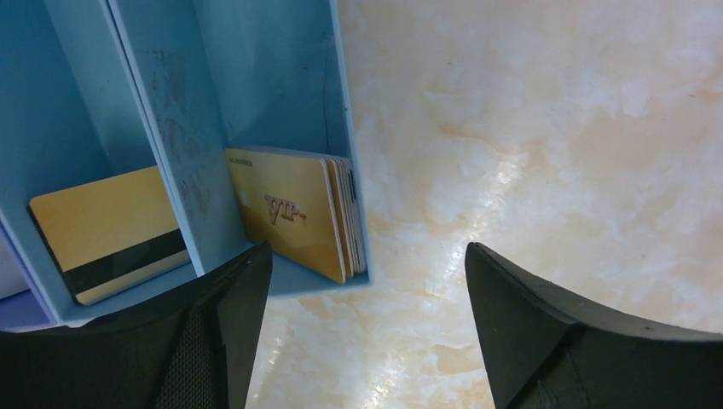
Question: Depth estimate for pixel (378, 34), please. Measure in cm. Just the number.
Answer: 19.1

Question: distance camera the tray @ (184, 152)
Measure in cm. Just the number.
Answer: 15.3

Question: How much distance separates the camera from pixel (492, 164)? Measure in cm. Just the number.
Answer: 21.6

